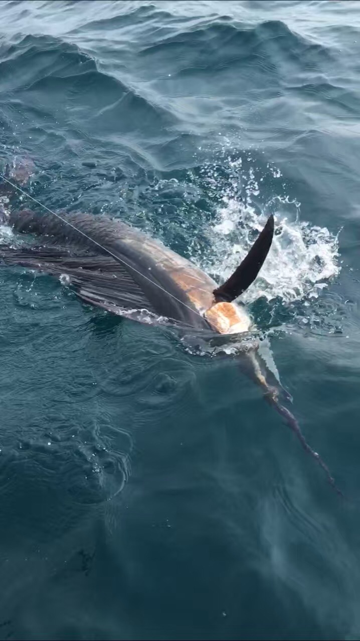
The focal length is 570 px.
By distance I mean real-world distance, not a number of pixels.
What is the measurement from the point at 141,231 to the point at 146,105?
4.20m

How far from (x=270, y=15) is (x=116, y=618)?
1367 centimetres

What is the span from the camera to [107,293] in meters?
6.02

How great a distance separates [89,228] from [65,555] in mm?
4074

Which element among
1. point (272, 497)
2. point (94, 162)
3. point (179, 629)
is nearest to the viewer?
point (179, 629)

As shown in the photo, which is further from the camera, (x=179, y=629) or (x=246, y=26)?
(x=246, y=26)

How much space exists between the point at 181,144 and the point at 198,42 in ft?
14.1

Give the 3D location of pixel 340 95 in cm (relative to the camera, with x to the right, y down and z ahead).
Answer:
(288, -403, 1029)

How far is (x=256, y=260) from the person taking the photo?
4629 mm

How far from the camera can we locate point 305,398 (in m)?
4.77

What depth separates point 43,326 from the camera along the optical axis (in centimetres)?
571

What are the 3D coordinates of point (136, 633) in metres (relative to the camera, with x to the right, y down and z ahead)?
(-0.25, 1.81, 3.31)

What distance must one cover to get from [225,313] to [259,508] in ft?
6.62

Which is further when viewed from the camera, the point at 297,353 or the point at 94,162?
the point at 94,162

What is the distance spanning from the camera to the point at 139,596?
3.49m

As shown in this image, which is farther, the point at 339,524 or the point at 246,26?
the point at 246,26

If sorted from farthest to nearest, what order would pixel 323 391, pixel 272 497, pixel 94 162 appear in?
pixel 94 162 → pixel 323 391 → pixel 272 497

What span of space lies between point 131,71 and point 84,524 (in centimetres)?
1004

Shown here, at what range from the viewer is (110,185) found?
315 inches

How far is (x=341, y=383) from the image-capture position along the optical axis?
16.3 ft

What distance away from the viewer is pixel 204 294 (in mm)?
5598

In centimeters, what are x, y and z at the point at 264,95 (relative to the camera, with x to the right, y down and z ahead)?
(154, -407, 1040)

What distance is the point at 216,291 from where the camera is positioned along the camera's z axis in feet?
16.8
